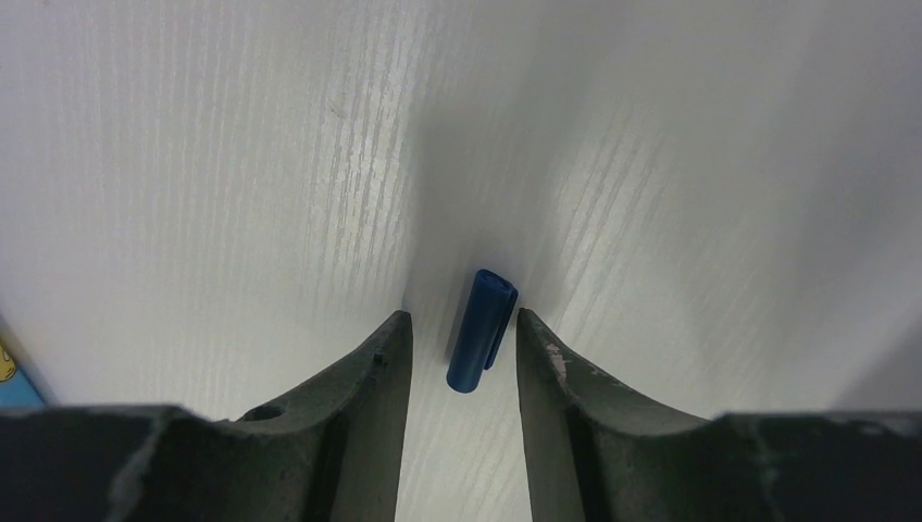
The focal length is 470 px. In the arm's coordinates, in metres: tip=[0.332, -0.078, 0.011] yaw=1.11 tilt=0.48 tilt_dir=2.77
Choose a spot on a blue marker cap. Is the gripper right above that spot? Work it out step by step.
Blue marker cap: at (482, 332)
Going straight down, the gripper lands at: (462, 321)
Error right in the picture ≈ 0.006 m
Error up in the picture ≈ 0.000 m
Picture right, in the arm's axes = (cos(yaw), sin(yaw)) = (cos(1.11), sin(1.11)) = (0.445, 0.896)
Picture up, in the arm's axes = (-sin(yaw), cos(yaw)) = (-0.896, 0.445)
Move = error right * picture right + error up * picture up = 0.006 * (0.445, 0.896) + 0.000 * (-0.896, 0.445) = (0.003, 0.005) m
Goal = tip + move = (0.332, -0.078) + (0.003, 0.005) = (0.335, -0.073) m
Length of the move = sqrt(0.003^2 + 0.005^2) = 0.006 m
Lined up (within 0.02 m)? 0.006 < 0.02, so yes
